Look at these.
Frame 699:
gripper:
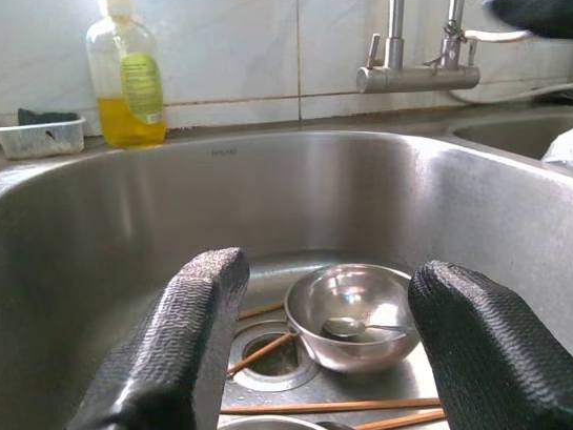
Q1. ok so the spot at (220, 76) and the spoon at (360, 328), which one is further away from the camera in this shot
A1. For the spot at (220, 76) versus the spoon at (360, 328), the deeper object is the spot at (220, 76).

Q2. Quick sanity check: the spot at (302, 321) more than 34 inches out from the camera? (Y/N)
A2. N

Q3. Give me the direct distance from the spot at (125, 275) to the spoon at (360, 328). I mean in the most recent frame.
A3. The segment joining the spot at (125, 275) and the spoon at (360, 328) has a length of 10.4 inches.

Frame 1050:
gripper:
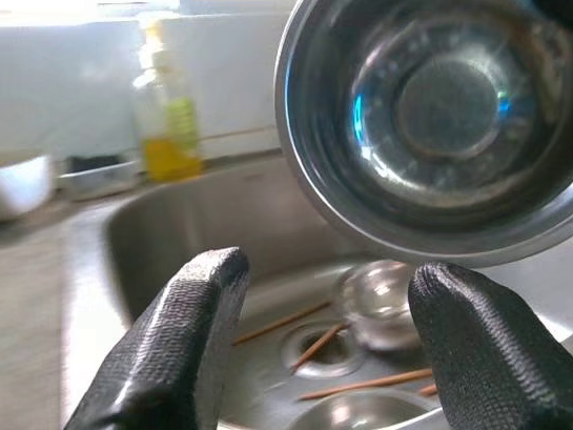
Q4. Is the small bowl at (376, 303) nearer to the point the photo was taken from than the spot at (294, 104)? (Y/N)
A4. N

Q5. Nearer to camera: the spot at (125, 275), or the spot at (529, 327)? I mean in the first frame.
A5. Measured from the camera, the closer of the spot at (125, 275) and the spot at (529, 327) is the spot at (529, 327).

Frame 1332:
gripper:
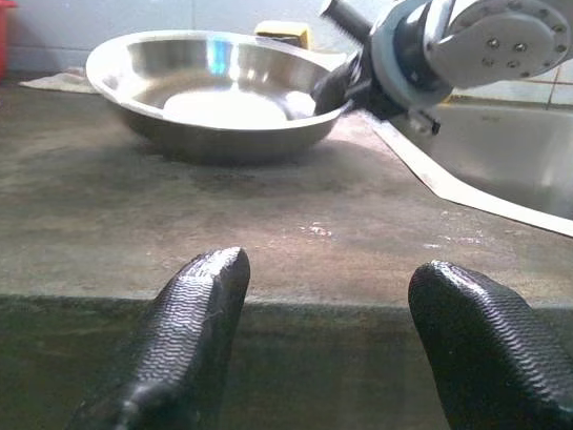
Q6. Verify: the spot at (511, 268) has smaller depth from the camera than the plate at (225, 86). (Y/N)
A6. Y

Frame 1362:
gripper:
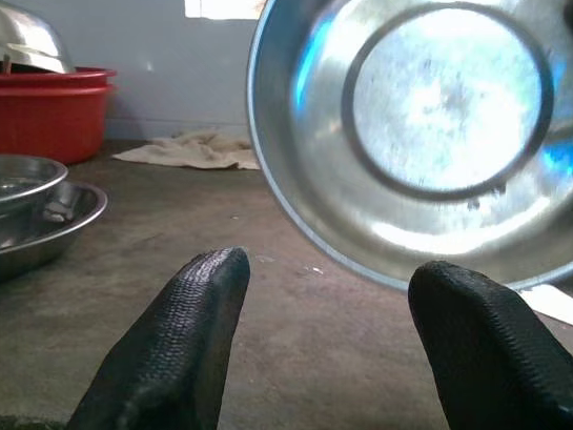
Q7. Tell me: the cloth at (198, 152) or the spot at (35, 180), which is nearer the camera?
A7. Of the cloth at (198, 152) and the spot at (35, 180), the lower depth value goes to the spot at (35, 180).

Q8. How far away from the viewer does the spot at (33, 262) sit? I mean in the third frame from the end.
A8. The spot at (33, 262) lies at roughly 12.9 inches from the camera.

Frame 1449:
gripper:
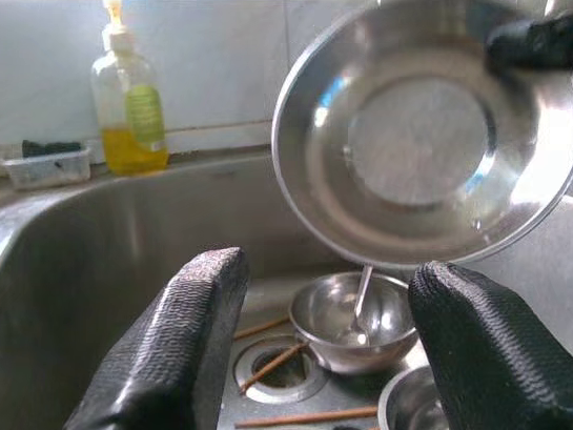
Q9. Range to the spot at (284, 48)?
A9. The spot at (284, 48) lies at roughly 22.5 inches from the camera.

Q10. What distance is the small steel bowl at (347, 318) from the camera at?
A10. The z-distance from the camera to the small steel bowl at (347, 318) is 19.3 inches.

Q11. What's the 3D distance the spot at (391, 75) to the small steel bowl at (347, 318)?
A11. The spot at (391, 75) and the small steel bowl at (347, 318) sit about 11.2 inches from each other.

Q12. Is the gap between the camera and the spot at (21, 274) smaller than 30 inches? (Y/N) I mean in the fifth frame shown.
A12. Y

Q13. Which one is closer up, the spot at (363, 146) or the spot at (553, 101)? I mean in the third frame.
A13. Weighing the spot at (363, 146) against the spot at (553, 101) for camera distance, the nearer is the spot at (363, 146).

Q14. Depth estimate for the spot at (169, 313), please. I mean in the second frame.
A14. The spot at (169, 313) has a depth from the camera of 2.7 inches.

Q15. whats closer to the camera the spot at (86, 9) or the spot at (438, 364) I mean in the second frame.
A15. Of the spot at (86, 9) and the spot at (438, 364), the camera is closer to the spot at (438, 364).

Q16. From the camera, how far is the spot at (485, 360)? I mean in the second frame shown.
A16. Relative to the camera, the spot at (485, 360) sits at a depth of 2.7 inches.

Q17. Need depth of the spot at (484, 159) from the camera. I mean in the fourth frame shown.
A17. The spot at (484, 159) has a depth from the camera of 7.0 inches.

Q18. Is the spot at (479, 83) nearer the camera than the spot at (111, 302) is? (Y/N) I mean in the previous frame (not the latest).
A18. Y

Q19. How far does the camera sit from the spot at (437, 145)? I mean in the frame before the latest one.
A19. The camera's distance to the spot at (437, 145) comes out to 7.2 inches.

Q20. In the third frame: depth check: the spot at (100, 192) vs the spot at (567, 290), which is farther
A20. Of the spot at (100, 192) and the spot at (567, 290), the one sitting further away is the spot at (100, 192).

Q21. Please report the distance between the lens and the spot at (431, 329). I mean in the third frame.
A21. The estimated depth of the spot at (431, 329) from the camera is 3.6 inches.

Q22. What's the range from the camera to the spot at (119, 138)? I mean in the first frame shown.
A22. The depth of the spot at (119, 138) is 18.5 inches.

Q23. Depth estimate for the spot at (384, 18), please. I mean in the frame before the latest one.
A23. The range from the camera to the spot at (384, 18) is 7.2 inches.

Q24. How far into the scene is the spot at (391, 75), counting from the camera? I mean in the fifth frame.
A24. The camera depth at the spot at (391, 75) is 12.4 inches.

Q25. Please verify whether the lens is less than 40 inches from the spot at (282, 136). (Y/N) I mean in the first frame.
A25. Y

